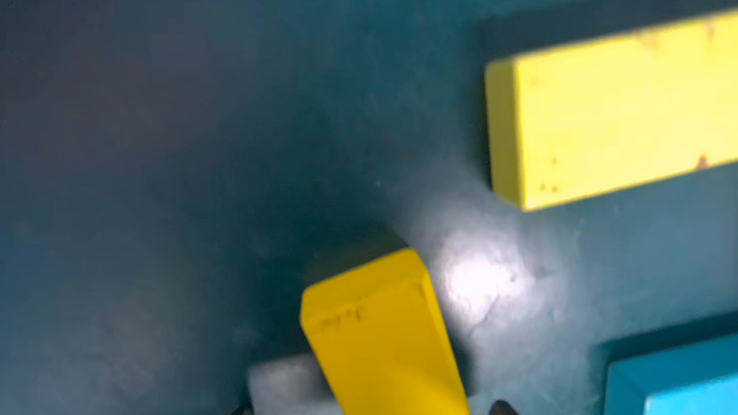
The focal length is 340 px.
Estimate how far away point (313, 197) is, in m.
0.079
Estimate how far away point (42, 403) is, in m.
0.085
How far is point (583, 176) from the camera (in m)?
0.072
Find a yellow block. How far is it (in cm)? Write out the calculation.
Location: (624, 110)
Endpoints: (663, 25), (695, 169)
Span in pixels = sqrt((695 - 663)^2 + (169 - 25)^2) = 148 px
Real span: about 3.0 cm
Distance = focal length * real span / span in pixels = 340 * 3.0 / 148 = 6.9 cm
